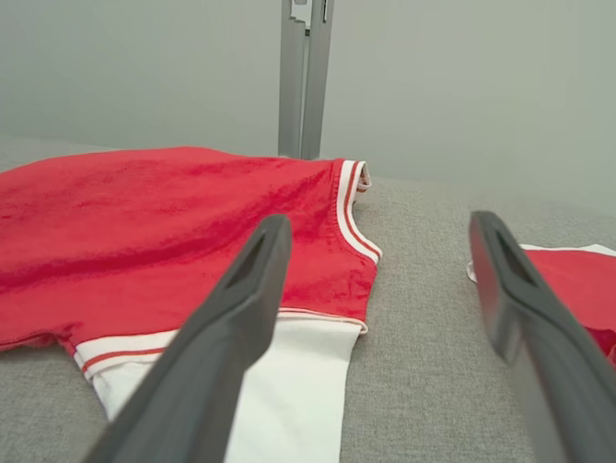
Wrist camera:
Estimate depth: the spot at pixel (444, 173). 31.1 inches from the camera.
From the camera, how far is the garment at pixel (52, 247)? 12.2 inches or so.
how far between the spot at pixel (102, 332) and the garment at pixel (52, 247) 3.4 inches
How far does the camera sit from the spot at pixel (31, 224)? It's roughly 12.6 inches from the lens.
